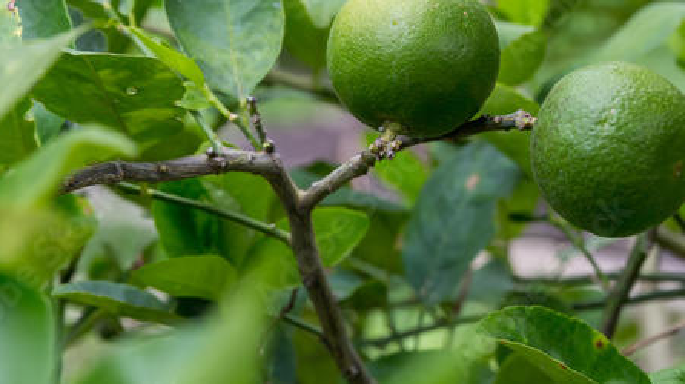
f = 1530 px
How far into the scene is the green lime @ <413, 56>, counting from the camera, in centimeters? It's about 38.0 cm away.
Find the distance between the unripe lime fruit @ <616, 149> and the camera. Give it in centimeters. About 38.3 cm from the camera.
